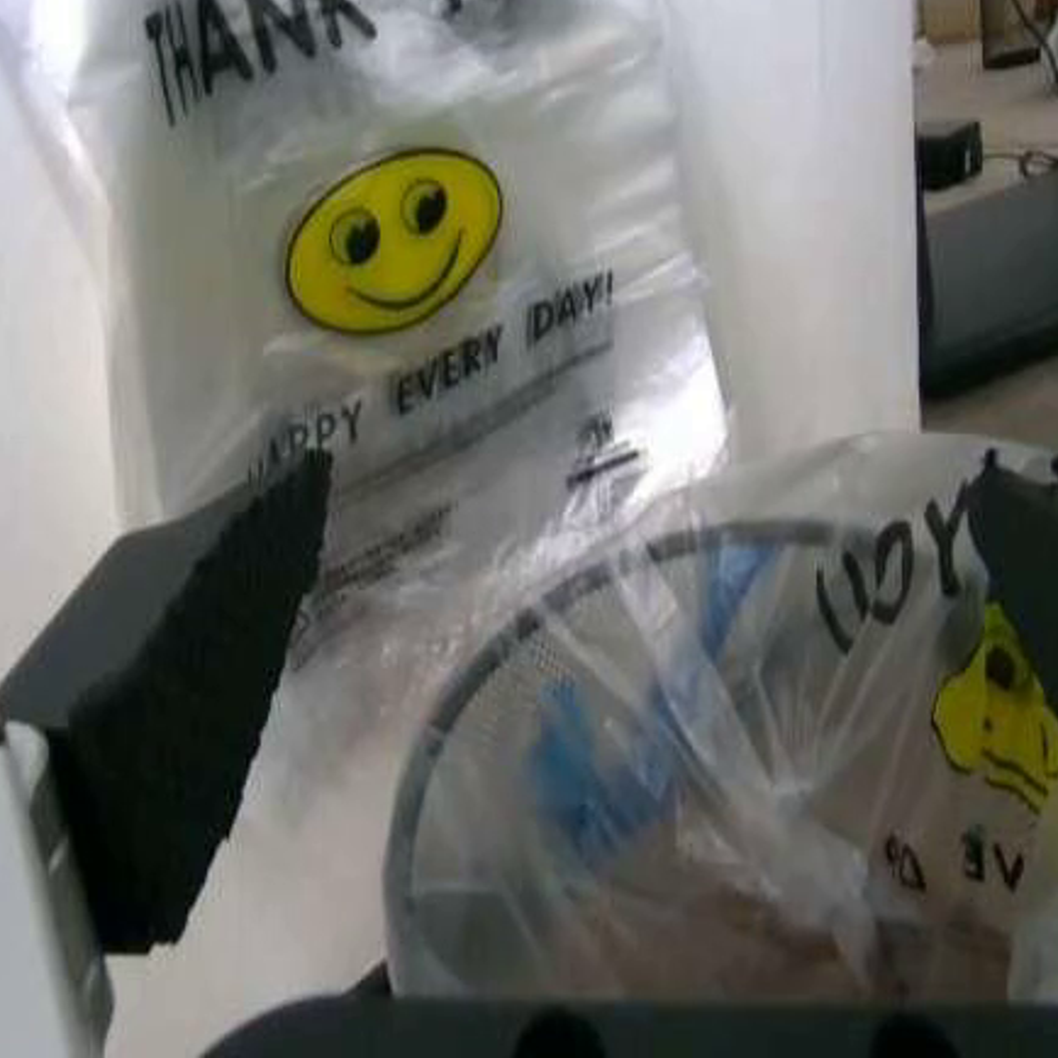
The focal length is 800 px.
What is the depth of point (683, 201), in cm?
45.1
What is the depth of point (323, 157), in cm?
35.7
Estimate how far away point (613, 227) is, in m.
0.432
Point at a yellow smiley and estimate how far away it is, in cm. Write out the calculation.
Position in the image: (388, 247)
Opposite edges: (294, 294), (499, 191)
Size in the image = sqrt((499 - 294)**2 + (294 - 191)**2) = 229 px
Actual size ~ 10.6 cm
Distance = focal length * actual size / size in the image = 800 * 10.6 / 229 = 37.0 cm
